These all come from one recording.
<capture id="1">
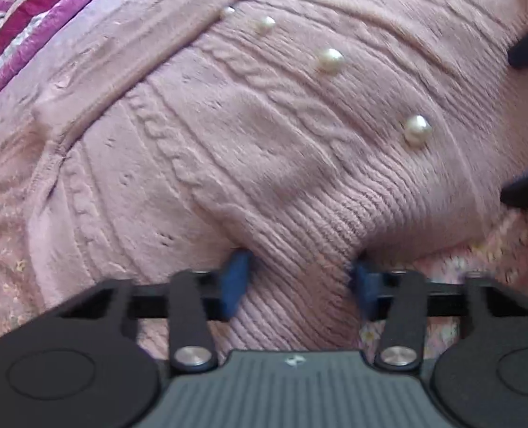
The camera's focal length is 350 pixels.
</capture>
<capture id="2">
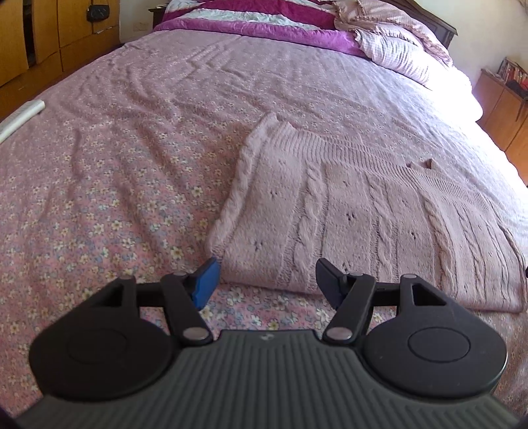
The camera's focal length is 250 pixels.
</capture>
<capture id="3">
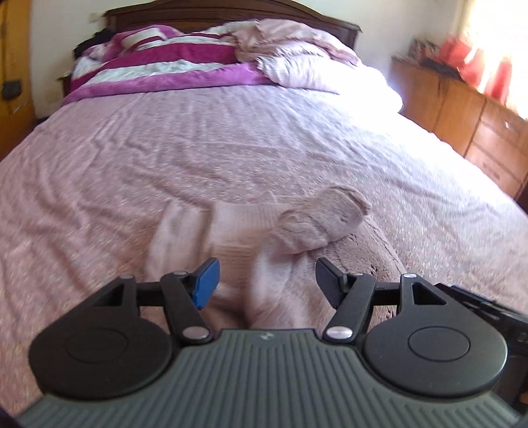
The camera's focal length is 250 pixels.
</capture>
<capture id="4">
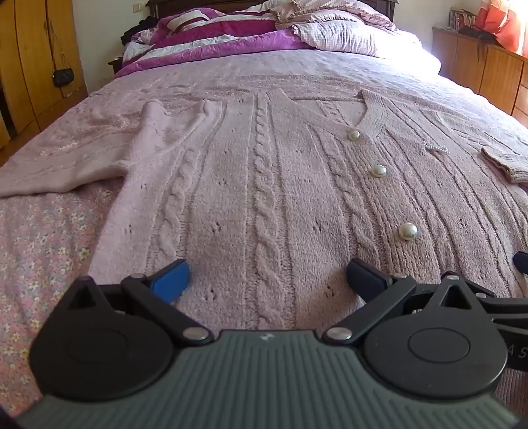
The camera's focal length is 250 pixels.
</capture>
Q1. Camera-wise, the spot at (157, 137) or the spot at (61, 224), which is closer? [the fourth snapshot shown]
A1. The spot at (61, 224).

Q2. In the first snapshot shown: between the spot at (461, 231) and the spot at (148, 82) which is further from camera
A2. The spot at (148, 82).

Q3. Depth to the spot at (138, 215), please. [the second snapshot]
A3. Roughly 204 millimetres.

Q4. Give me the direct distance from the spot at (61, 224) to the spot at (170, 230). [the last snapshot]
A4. Roughly 131 millimetres.

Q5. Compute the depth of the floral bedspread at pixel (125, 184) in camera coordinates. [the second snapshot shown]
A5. Roughly 226 millimetres.

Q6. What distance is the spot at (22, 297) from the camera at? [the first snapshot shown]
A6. Roughly 193 millimetres.

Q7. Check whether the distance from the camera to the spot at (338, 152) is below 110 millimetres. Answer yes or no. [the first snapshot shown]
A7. No.

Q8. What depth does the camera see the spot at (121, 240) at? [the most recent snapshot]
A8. Roughly 155 millimetres.

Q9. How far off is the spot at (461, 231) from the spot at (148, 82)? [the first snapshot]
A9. Roughly 243 millimetres.

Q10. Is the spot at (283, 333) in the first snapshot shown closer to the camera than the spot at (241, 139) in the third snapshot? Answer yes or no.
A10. Yes.

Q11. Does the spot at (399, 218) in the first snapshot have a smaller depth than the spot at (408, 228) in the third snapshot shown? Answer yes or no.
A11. Yes.

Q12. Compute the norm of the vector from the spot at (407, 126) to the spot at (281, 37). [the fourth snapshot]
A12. Roughly 983 millimetres.

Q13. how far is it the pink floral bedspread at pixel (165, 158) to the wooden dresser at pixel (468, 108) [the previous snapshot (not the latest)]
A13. Roughly 1896 millimetres.

